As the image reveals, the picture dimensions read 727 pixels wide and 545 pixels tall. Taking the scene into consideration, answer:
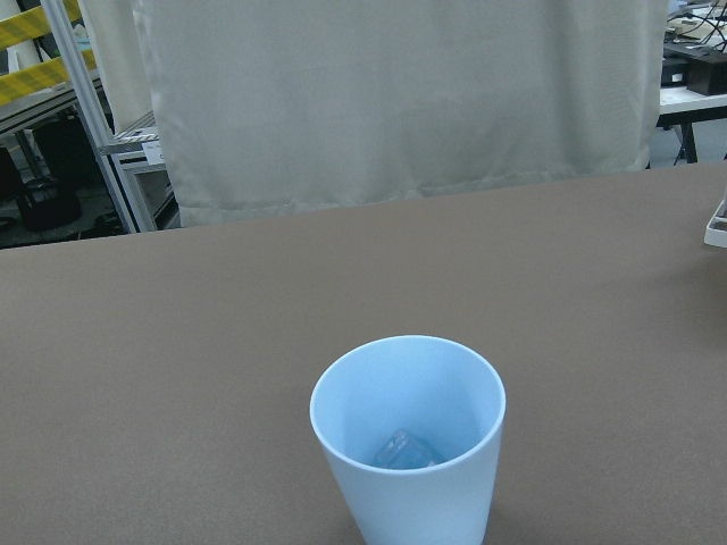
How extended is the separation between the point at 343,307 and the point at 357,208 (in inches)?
7.67

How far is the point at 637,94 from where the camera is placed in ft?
3.460

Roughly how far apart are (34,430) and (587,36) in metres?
1.080

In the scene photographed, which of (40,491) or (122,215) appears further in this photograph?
(122,215)

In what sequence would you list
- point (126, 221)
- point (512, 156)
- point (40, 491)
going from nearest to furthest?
point (40, 491), point (512, 156), point (126, 221)

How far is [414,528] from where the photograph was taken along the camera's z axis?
7.89 inches

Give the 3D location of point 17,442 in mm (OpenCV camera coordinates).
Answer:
(-224, 108, 340)

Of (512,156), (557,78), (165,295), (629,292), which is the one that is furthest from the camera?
(512,156)

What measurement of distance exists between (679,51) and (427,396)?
51.95 inches

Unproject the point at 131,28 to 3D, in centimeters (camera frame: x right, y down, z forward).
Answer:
(-53.1, -56.3, 120.1)

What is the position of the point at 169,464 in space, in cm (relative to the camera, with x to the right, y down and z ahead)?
(-11.2, 11.0, 30.6)

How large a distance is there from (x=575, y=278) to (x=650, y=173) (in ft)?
0.769

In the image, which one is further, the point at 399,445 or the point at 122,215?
the point at 122,215

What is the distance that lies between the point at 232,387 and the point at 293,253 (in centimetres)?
18.7

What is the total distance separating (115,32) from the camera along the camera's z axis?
46.77 inches

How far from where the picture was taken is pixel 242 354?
38.7 cm

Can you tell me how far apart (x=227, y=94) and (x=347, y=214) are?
0.643 meters

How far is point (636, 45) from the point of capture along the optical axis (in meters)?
1.012

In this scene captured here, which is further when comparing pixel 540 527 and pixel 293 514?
pixel 293 514

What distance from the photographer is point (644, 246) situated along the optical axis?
1.433 ft

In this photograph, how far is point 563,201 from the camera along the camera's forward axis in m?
0.531

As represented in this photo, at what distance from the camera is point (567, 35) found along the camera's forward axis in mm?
1014

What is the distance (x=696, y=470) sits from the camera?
255 millimetres
